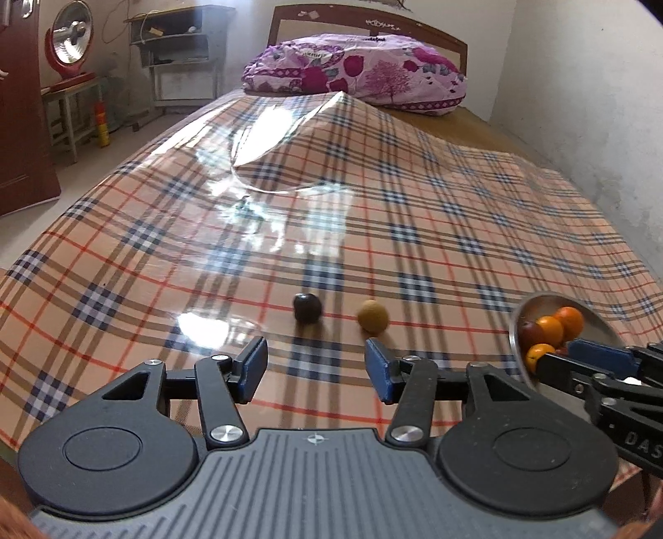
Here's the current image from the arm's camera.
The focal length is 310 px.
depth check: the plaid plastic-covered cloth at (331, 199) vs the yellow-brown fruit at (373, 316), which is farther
plaid plastic-covered cloth
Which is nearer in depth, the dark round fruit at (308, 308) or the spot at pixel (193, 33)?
dark round fruit at (308, 308)
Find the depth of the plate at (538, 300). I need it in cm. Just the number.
28.8
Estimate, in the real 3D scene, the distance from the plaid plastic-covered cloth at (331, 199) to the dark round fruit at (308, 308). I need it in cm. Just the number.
21.7
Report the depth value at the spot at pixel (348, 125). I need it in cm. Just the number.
56.1
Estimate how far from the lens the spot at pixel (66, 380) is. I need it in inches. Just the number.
6.5
